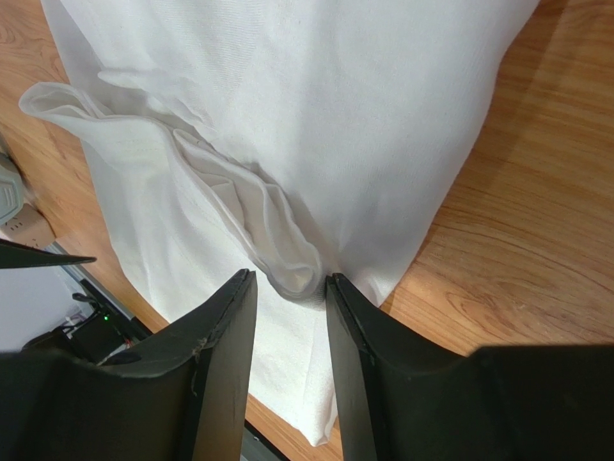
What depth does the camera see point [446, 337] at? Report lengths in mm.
162 mm
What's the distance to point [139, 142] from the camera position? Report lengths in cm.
21.4 cm
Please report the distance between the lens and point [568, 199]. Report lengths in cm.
10.3 cm
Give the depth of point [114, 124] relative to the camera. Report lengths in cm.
20.7 cm
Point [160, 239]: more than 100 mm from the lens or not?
Yes
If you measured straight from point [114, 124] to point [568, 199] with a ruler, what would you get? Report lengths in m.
0.200 m
